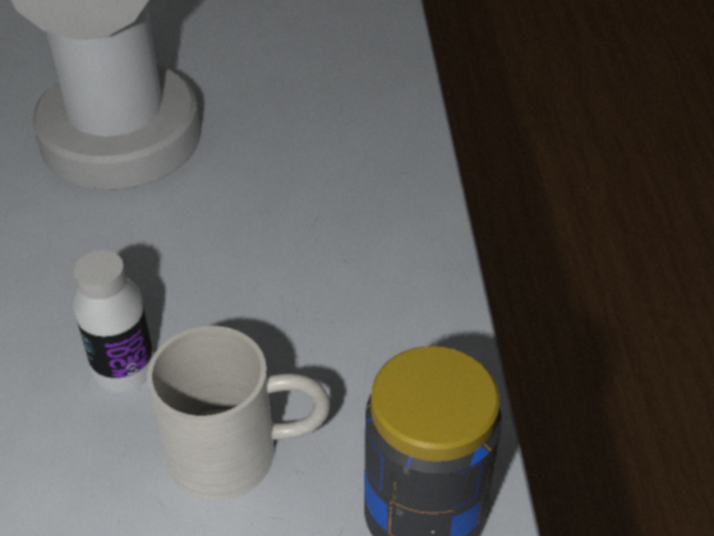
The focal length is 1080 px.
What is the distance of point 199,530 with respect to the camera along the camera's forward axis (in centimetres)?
65.2

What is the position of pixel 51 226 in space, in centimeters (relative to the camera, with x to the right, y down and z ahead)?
(-23.6, -3.2, 83.2)

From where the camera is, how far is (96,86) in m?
0.817

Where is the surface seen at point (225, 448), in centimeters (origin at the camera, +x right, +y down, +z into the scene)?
(-7.7, 10.6, 62.8)

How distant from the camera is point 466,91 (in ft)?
7.664

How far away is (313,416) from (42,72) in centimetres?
47.9

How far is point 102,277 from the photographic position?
2.167 ft

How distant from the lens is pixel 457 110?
2291 mm

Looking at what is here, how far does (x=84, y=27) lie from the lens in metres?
0.760

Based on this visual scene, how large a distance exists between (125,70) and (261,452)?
0.328 metres

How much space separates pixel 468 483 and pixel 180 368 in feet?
0.647

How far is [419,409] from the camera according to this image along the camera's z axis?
56.4 cm

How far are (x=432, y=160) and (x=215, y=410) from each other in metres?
0.298

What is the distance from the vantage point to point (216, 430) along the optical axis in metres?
0.613

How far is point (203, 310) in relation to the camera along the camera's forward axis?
77.4 cm

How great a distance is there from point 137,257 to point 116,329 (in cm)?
14.0

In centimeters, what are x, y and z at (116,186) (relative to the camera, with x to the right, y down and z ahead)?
(-19.0, -6.4, 85.5)
